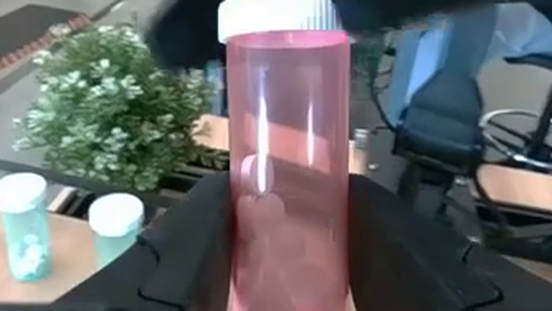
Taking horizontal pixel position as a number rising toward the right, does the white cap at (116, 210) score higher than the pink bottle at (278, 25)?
no

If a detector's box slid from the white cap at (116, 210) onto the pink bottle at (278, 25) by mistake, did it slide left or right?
right

